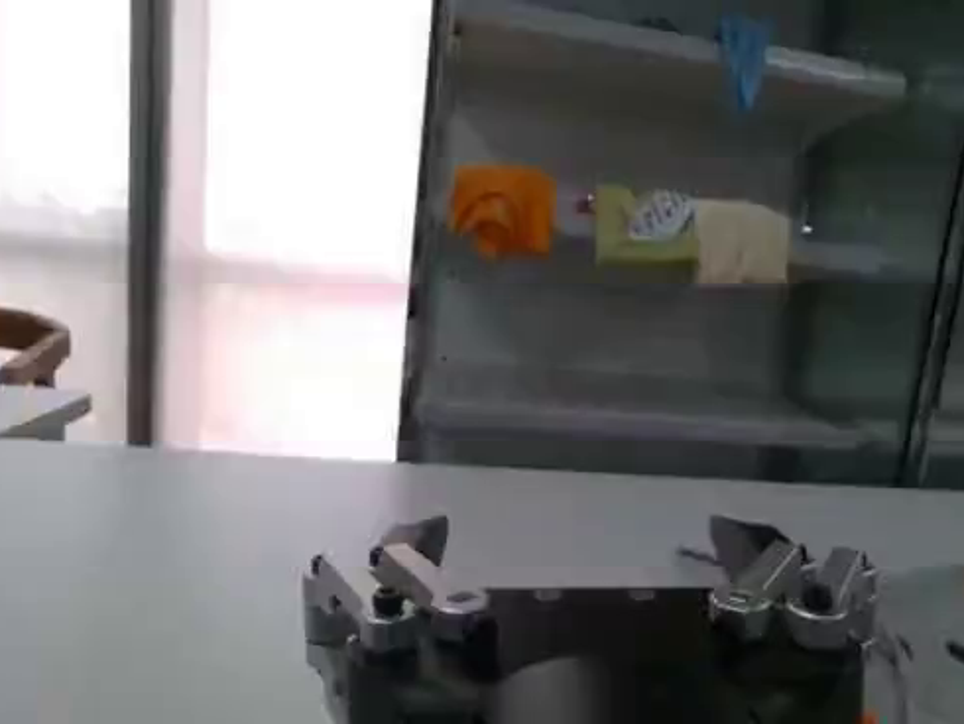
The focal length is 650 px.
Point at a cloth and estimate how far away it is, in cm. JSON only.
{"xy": [504, 197], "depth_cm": 112.6}
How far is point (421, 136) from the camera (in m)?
1.019
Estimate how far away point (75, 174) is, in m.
1.592
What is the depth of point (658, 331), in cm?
161.2
